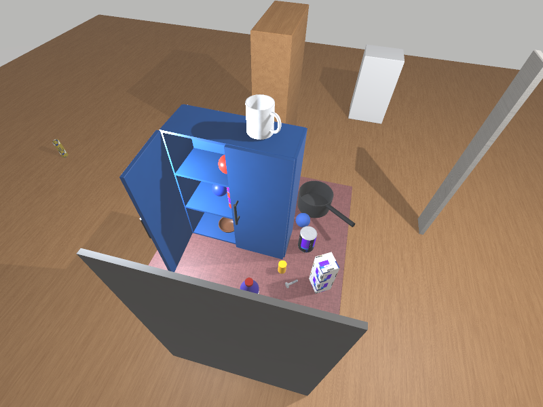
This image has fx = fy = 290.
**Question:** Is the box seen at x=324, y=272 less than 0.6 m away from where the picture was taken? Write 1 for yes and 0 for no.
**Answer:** 0

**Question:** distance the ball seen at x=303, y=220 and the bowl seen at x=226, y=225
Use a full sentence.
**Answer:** The ball seen at x=303, y=220 and the bowl seen at x=226, y=225 sit about 0.37 m from each other.

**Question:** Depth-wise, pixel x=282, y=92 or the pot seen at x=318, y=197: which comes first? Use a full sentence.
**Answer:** Between pixel x=282, y=92 and the pot seen at x=318, y=197, the one more in the foreground is the pot seen at x=318, y=197.

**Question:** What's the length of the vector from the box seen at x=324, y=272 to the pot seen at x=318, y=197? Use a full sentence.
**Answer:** The pot seen at x=318, y=197 lies at a distance from the box seen at x=324, y=272 of about 0.56 m.

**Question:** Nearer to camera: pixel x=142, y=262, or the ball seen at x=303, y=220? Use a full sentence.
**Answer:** The nearer to the camera, of pixel x=142, y=262 and the ball seen at x=303, y=220, is the ball seen at x=303, y=220.

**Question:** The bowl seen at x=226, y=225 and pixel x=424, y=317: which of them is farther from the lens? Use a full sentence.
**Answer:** For the bowl seen at x=226, y=225 versus pixel x=424, y=317, the deeper object is pixel x=424, y=317.

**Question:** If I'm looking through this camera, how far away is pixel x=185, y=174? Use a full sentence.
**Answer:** The distance between the camera and pixel x=185, y=174 comes out to 1.07 m.

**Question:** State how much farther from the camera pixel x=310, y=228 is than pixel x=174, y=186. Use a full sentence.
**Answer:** How much farther pixel x=310, y=228 is than pixel x=174, y=186 from the camera: 0.18 m.

